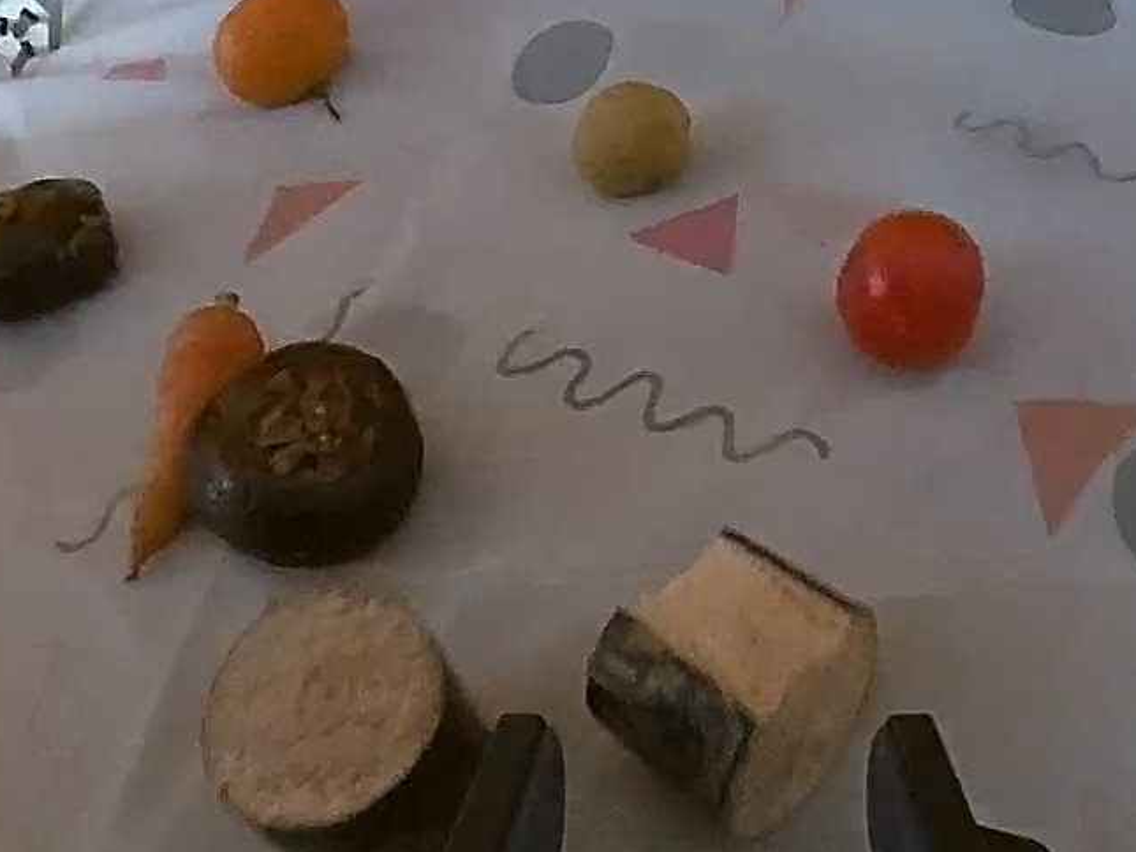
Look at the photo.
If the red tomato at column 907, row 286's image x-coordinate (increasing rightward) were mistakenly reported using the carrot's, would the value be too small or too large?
too small
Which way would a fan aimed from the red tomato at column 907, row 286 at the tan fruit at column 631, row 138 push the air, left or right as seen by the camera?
left
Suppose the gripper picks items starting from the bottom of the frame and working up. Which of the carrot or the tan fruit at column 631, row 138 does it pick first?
the carrot
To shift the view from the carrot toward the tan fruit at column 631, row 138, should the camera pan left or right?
right
